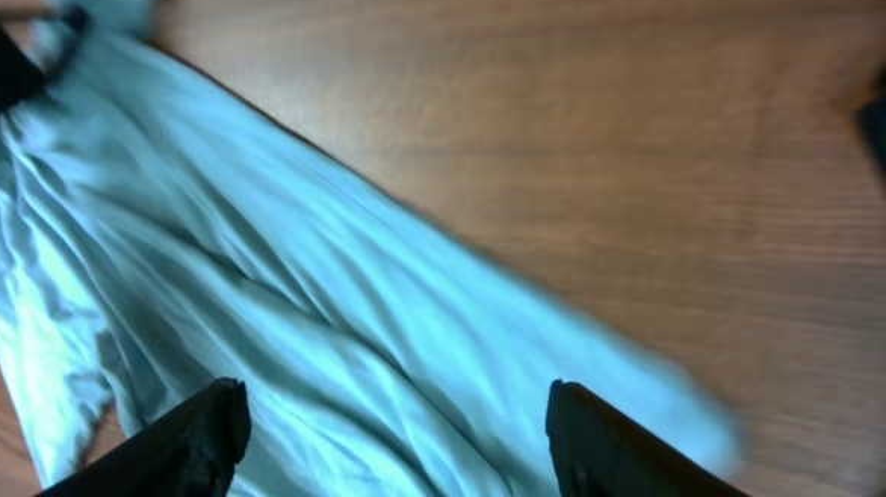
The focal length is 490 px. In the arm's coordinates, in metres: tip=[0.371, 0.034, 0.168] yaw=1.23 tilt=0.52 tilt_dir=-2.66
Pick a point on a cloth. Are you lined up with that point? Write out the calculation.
Cloth: pixel (192, 256)
Where the gripper would land: (530, 263)
Error right in the picture ≈ -0.249 m
Error up in the picture ≈ -0.014 m
Picture right, in the arm's axes = (cos(yaw), sin(yaw)) = (cos(1.23), sin(1.23)) = (0.334, 0.942)
Picture up, in the arm's axes = (-sin(yaw), cos(yaw)) = (-0.942, 0.334)
Move = error right × picture right + error up × picture up = -0.249 × (0.334, 0.942) + (-0.014) × (-0.942, 0.334) = (-0.070, -0.239) m
Target = tip + move = (0.371, 0.034) + (-0.070, -0.239) = (0.301, -0.205) m
Distance to move = √((-0.070)² + (-0.239)²) = 0.249 m
Lined up (within 0.02 m)? 0.249 ≥ 0.02, so no
